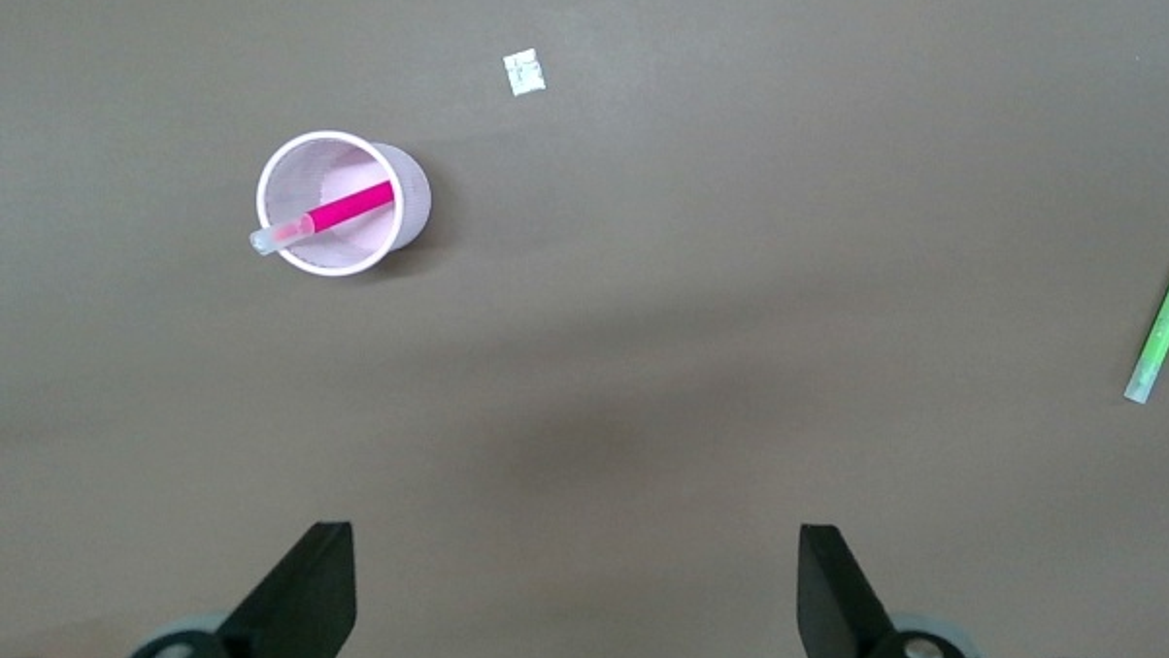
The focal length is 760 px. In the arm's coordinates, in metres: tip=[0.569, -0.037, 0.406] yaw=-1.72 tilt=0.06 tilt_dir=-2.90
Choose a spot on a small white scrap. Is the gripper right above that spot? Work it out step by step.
Small white scrap: at (525, 68)
Spot straight below the gripper: (601, 261)
Gap right in the image ≈ -0.052 m
Gap up in the image ≈ 0.144 m
Image right, in the arm's axes = (cos(yaw), sin(yaw)) = (cos(-1.72), sin(-1.72)) = (-0.149, -0.989)
Image up, in the arm's axes = (-sin(yaw), cos(yaw)) = (0.989, -0.149)
Move = gap right × image right + gap up × image up = -0.052 × (-0.149, -0.989) + 0.144 × (0.989, -0.149) = (0.150, 0.030) m
Goal = tip + move = (0.569, -0.037) + (0.150, 0.030) = (0.719, -0.007) m
Length of the move = √(0.150² + 0.030²) = 0.153 m
Lined up (within 0.02 m)? 0.153 ≥ 0.02, so no
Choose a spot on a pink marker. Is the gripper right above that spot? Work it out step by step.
Pink marker: at (278, 237)
Spot straight below the gripper: (601, 261)
Gap right in the image ≈ -0.196 m
Gap up in the image ≈ 0.035 m
Image right, in the arm's axes = (cos(yaw), sin(yaw)) = (cos(-1.72), sin(-1.72)) = (-0.149, -0.989)
Image up, in the arm's axes = (-sin(yaw), cos(yaw)) = (0.989, -0.149)
Move = gap right × image right + gap up × image up = -0.196 × (-0.149, -0.989) + 0.035 × (0.989, -0.149) = (0.064, 0.189) m
Goal = tip + move = (0.569, -0.037) + (0.064, 0.189) = (0.633, 0.152) m
Length of the move = √(0.064² + 0.189²) = 0.200 m
Lined up (within 0.02 m)? 0.200 ≥ 0.02, so no
